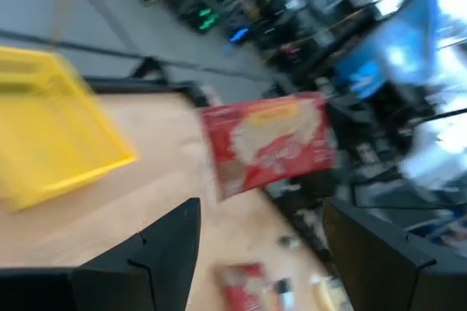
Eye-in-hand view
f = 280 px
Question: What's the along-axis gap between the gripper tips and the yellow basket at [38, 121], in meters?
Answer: ~0.202 m.

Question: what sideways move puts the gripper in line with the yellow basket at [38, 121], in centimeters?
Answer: Left by 22.6 cm.

